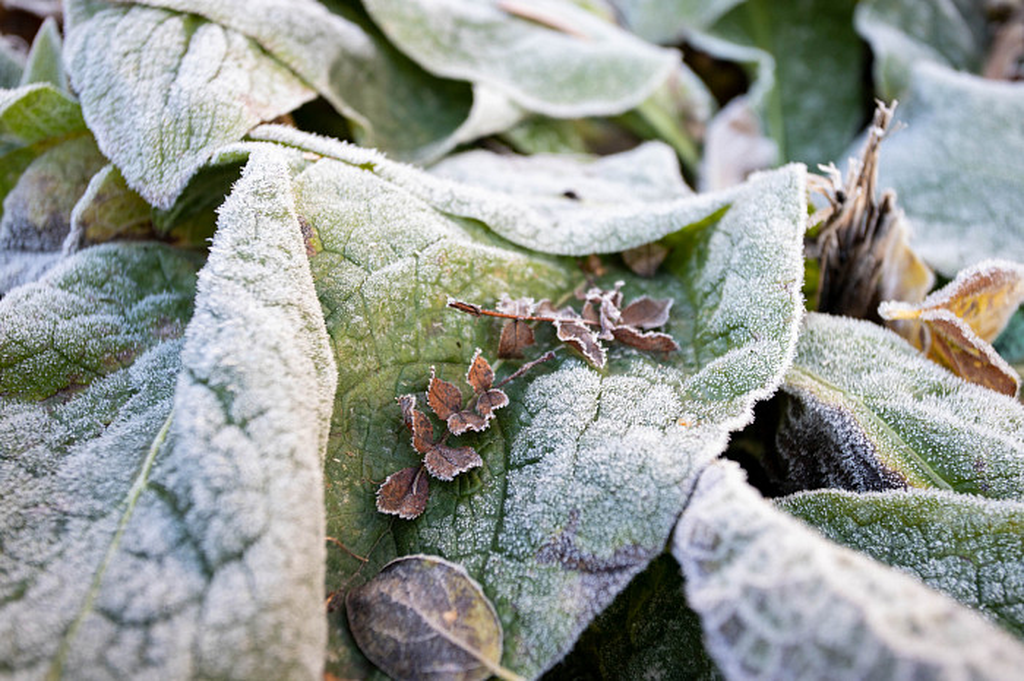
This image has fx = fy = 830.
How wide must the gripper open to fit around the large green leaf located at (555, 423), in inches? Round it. about 5 in
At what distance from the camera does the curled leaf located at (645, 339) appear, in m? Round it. about 0.23 m
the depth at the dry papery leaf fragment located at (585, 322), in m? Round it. about 0.23 m
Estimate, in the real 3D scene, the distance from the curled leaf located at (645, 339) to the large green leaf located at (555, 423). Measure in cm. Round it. about 4 cm
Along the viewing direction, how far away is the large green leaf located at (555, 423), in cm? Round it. about 21 cm
